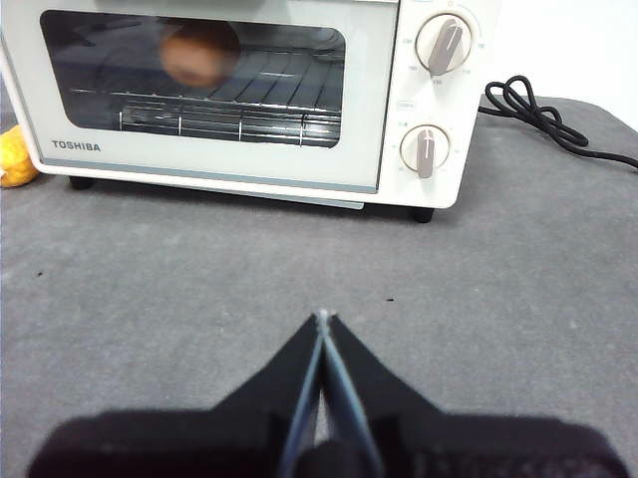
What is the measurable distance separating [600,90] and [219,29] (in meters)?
0.680

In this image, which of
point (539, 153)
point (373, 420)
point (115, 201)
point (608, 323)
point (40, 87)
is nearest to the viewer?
point (373, 420)

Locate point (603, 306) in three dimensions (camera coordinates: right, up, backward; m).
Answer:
(0.197, -0.049, -0.322)

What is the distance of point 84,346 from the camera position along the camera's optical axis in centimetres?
26.6

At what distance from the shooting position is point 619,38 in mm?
687

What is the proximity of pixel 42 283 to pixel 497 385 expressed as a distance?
0.988 feet

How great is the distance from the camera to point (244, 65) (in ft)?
1.068

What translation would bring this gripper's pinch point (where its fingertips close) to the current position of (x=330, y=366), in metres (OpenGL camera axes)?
(0.001, -0.005, 0.028)

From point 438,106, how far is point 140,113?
0.750 ft

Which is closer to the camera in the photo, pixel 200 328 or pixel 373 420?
pixel 373 420

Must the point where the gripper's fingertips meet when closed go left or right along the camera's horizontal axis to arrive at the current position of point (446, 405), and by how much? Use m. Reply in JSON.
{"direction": "right", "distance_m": 0.065}

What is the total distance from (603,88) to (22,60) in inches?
31.29

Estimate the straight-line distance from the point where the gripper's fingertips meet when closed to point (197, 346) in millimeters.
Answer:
163

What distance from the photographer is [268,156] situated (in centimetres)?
36.2

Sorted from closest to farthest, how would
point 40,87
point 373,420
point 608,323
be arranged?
point 373,420
point 608,323
point 40,87

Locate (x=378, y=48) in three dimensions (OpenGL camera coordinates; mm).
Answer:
(35, 129, -306)

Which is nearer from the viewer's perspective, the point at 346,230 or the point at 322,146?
the point at 322,146

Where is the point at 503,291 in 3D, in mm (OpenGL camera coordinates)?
(129, -39, -329)

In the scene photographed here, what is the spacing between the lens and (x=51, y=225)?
36.6 centimetres

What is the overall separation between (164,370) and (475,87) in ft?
0.888

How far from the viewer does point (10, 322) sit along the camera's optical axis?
0.278 m

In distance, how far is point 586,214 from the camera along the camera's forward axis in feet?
1.407

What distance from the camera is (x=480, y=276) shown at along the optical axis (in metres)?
0.342

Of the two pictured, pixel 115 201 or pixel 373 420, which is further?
pixel 115 201

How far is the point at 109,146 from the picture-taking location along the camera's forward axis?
0.371m

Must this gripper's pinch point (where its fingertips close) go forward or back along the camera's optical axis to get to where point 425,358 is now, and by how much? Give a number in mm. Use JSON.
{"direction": "forward", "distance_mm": 139}

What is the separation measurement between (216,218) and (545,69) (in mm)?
614
